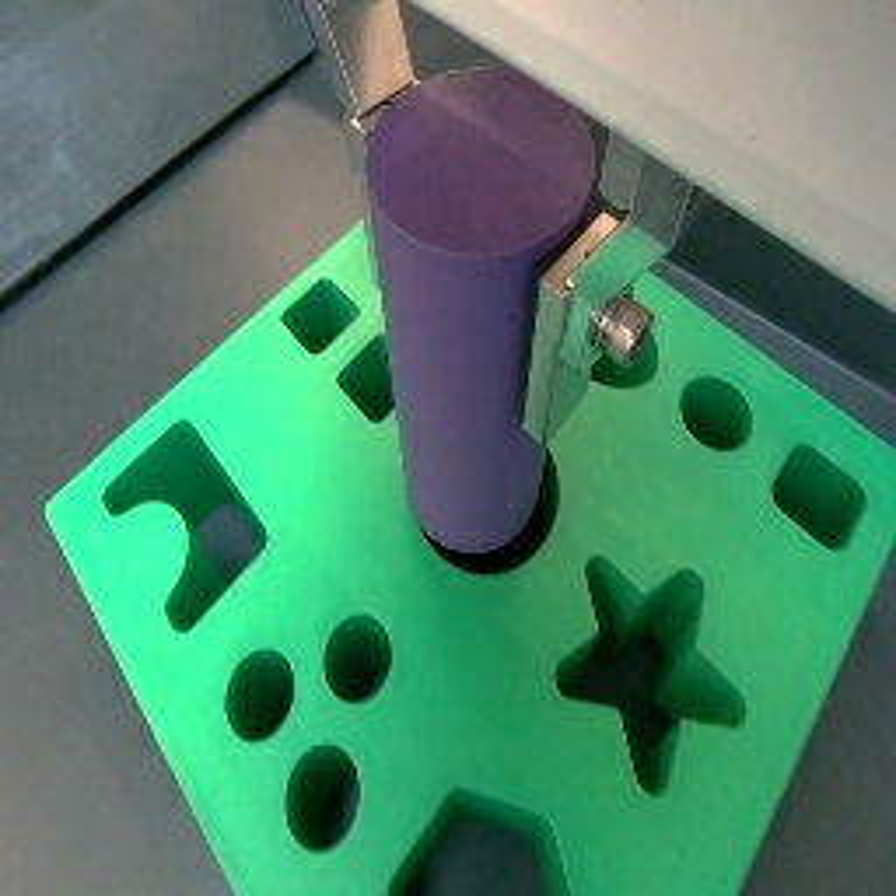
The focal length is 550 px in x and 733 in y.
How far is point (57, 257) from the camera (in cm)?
32.8
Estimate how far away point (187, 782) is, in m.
0.158
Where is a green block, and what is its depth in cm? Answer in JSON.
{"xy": [631, 705], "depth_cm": 20.6}
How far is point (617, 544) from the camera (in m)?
0.184
